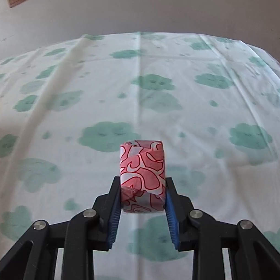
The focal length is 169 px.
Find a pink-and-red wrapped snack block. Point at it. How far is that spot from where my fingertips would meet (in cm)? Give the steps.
Where the fingertips would meet: pixel (143, 183), depth ≈ 12.9 cm
Pink-and-red wrapped snack block: pixel (142, 176), depth ≈ 10.6 cm
Forward = object depth - fingertip depth = 10.6 - 12.9 = -2.3 cm
Right of the fingertips ≈ -0.1 cm
Down from the fingertips ≈ -1.1 cm
Straight-line distance = sqrt(forward^2 + right^2 + down^2) = sqrt((-2.3)^2 + (-0.1)^2 + (-1.1)^2) = 2.6 cm
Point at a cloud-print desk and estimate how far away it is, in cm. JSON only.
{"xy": [200, 117], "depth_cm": 21.2}
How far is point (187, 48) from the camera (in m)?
0.338
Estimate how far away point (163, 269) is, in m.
0.114
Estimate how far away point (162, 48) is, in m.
0.338
